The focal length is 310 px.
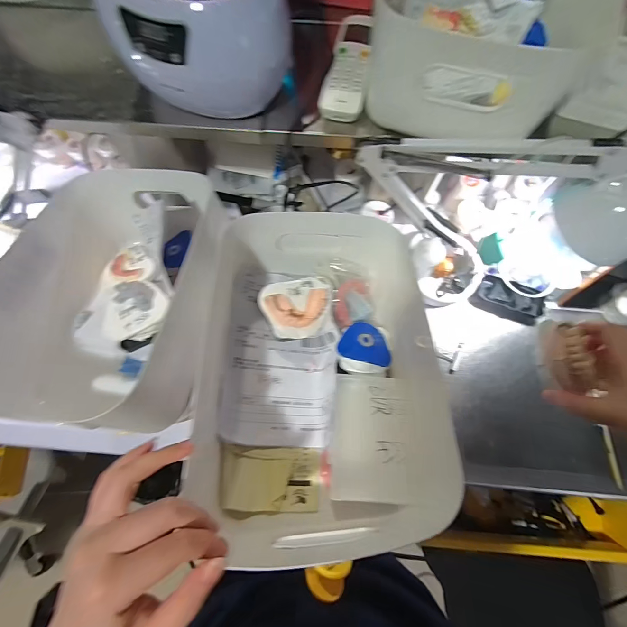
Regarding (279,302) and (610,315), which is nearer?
(279,302)

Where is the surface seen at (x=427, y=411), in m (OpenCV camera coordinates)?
(0.117, 0.100, 0.317)

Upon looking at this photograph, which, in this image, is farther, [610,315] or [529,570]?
[529,570]

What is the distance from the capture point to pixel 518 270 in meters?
0.562

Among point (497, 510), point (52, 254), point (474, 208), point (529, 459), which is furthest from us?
point (497, 510)

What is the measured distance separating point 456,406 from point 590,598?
62.8cm

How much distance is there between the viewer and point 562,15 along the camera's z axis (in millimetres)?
377

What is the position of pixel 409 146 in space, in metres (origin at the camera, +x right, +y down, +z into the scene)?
(0.106, -0.186, 0.344)

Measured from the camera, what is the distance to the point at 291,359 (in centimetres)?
37.2

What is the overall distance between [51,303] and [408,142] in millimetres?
466

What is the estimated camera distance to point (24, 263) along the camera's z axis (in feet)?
1.126

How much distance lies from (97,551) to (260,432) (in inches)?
6.71

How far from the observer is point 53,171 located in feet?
2.122

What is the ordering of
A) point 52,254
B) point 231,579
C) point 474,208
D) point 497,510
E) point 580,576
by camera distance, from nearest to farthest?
point 231,579 < point 52,254 < point 474,208 < point 497,510 < point 580,576

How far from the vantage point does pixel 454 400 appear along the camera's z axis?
1.653 feet

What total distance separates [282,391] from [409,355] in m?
0.150

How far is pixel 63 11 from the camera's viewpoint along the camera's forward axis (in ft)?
1.585

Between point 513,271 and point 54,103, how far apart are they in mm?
735

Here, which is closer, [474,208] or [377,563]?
[377,563]

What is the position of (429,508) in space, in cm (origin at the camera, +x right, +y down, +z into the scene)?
(10.4, 17.5, 27.7)

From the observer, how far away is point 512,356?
20.58 inches

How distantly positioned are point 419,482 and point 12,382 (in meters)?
0.460

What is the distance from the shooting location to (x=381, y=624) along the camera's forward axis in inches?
11.47
